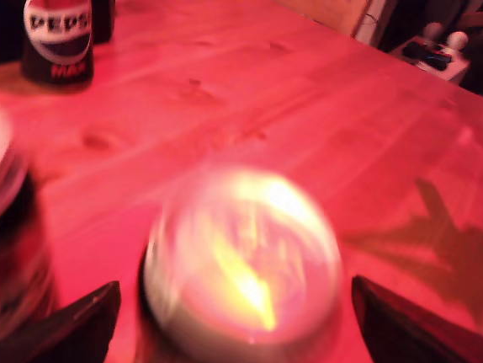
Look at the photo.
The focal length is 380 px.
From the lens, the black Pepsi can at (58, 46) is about 12.8 inches away.
